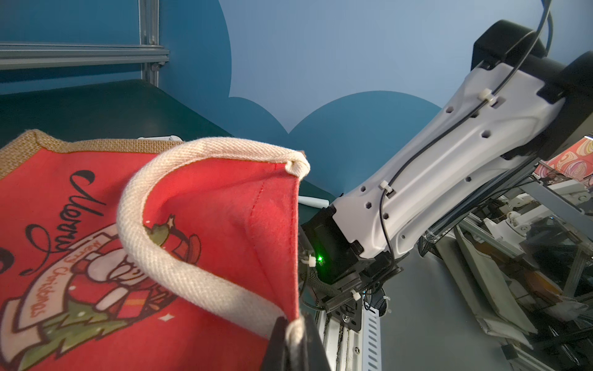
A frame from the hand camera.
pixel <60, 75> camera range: 44.9 cm
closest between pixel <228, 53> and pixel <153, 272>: pixel <153, 272>
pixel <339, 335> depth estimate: 36.2 cm
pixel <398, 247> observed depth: 27.1 cm
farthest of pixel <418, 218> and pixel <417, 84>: pixel <417, 84>
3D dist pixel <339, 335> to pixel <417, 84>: 51.5 cm
